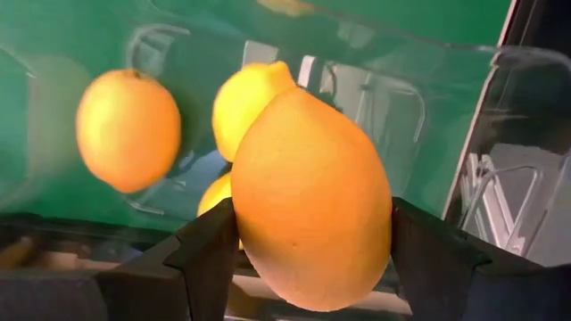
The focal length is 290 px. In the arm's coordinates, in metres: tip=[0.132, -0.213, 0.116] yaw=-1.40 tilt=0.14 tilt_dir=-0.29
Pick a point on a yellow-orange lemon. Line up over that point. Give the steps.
Yellow-orange lemon: pixel (312, 205)
Spot straight below the gripper: (314, 213)
Error right in the picture: about -0.004 m
Error up in the picture: about 0.012 m
Picture right, in the arm's axes = (cos(yaw), sin(yaw)) = (cos(-1.40), sin(-1.40)) = (0.170, -0.985)
Picture up, in the arm's axes = (-sin(yaw), cos(yaw)) = (0.985, 0.170)
Move = error right * picture right + error up * picture up = -0.004 * (0.170, -0.985) + 0.012 * (0.985, 0.170) = (0.011, 0.006) m
New position = tip + move = (0.132, -0.213) + (0.011, 0.006) = (0.143, -0.207) m
Distance to move = sqrt(0.011^2 + 0.006^2) = 0.013 m
Lined up already (within 0.02 m)? 0.013 < 0.02, so yes
